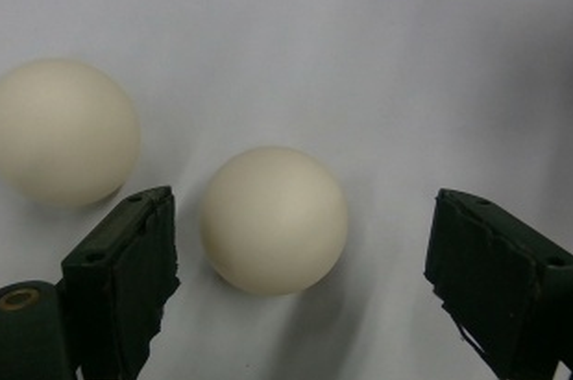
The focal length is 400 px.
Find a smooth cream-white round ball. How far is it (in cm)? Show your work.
Position in the image: (58, 122)
Edges: (59, 59), (59, 205)
Size in the image = 205 - 59 = 146 px
True size ~ 3.7 cm
Depth = focal length * true size / size in the image = 400 * 3.7 / 146 = 10.1 cm
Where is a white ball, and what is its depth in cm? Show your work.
Position in the image: (272, 205)
Edges: (273, 148), (273, 294)
Size in the image = 294 - 148 = 146 px
True size ~ 3.7 cm
Depth = focal length * true size / size in the image = 400 * 3.7 / 146 = 10.1 cm
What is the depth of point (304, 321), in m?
0.12
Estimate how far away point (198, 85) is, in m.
0.14
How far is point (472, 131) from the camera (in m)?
0.15
